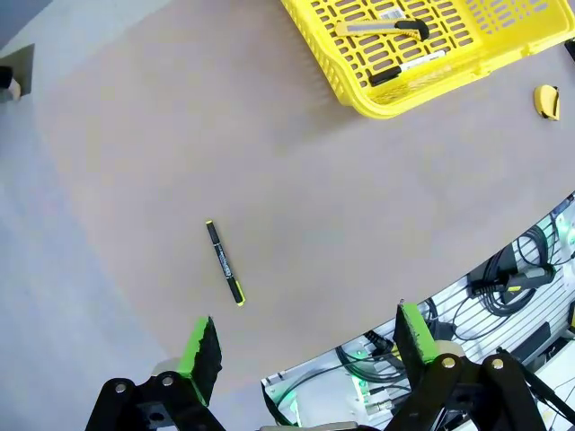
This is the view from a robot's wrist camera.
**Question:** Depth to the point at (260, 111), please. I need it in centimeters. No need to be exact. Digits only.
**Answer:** 43

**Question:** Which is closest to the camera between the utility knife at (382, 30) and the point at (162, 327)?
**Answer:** utility knife at (382, 30)

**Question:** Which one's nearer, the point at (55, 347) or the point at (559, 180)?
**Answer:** point at (559, 180)

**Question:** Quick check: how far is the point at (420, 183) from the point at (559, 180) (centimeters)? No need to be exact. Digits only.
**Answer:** 32

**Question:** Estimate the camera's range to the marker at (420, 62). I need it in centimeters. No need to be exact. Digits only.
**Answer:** 41

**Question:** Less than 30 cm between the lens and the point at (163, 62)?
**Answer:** No.

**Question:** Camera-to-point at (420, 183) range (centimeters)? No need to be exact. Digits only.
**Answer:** 45

